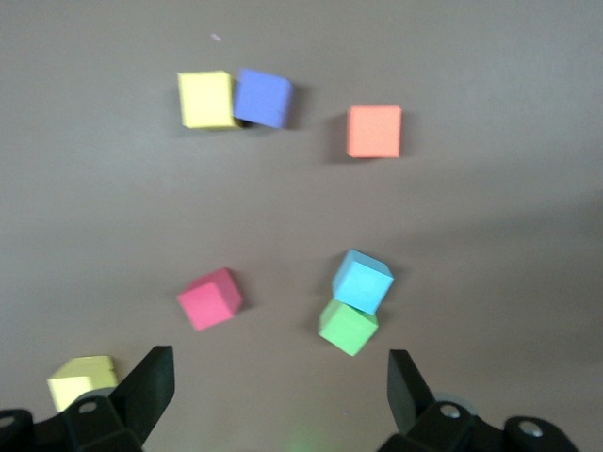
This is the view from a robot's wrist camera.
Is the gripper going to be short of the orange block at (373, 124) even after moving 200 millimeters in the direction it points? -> yes
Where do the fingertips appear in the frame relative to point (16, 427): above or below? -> The fingertips appear above point (16, 427) in the frame.
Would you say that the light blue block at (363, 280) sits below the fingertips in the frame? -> No.
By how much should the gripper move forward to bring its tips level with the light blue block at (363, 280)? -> I'd say 325 millimeters.
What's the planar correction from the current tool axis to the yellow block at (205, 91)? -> The gripper should go 111 millimeters to the left and 206 millimeters up.
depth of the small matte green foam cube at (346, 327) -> Roughly 505 millimeters.
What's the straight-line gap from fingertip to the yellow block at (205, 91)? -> 379 millimeters away.
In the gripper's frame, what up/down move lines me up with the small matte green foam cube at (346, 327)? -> Shift 102 millimeters down.
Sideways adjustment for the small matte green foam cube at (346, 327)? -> 67 millimeters to the right.
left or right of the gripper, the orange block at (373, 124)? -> I'm going with right.
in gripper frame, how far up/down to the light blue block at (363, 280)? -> Move the gripper 34 millimeters down.
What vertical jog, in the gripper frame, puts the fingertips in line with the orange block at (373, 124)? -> Target offset 165 millimeters up.
